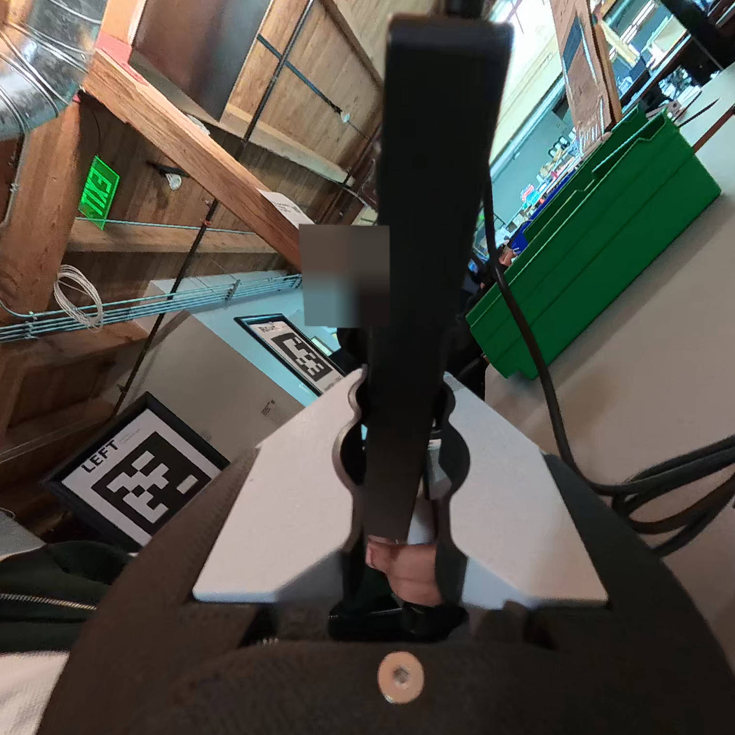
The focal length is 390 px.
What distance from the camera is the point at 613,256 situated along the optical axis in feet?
1.348

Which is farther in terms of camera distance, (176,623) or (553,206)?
(553,206)

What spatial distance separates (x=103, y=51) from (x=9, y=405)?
8.415ft

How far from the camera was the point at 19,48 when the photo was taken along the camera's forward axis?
1776 mm

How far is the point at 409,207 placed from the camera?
8.8cm

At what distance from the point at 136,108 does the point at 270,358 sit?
293.5 centimetres

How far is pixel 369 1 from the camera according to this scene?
4.428 metres

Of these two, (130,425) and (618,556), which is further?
(130,425)

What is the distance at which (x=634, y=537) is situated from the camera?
65mm

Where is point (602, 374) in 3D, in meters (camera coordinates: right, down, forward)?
(0.206, 0.008, 0.321)

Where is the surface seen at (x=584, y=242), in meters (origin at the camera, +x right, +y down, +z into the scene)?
(0.234, -0.129, 0.411)

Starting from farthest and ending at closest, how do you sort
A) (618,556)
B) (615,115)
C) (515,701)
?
1. (615,115)
2. (618,556)
3. (515,701)

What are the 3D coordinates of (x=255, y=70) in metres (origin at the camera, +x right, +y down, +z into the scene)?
(-0.915, -2.502, 3.787)

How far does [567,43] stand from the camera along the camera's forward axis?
109.9 cm

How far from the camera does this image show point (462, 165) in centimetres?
8.2

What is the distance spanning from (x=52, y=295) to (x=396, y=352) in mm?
3746

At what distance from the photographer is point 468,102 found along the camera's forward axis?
7.6 centimetres

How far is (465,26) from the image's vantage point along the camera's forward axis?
0.237ft

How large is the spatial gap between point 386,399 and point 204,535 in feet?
0.202

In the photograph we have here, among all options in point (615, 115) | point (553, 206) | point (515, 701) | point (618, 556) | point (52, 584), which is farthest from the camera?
point (615, 115)

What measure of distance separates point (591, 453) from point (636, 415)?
3.8 cm

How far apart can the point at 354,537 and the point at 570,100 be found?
152.8 cm

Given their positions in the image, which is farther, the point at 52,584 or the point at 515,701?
the point at 52,584
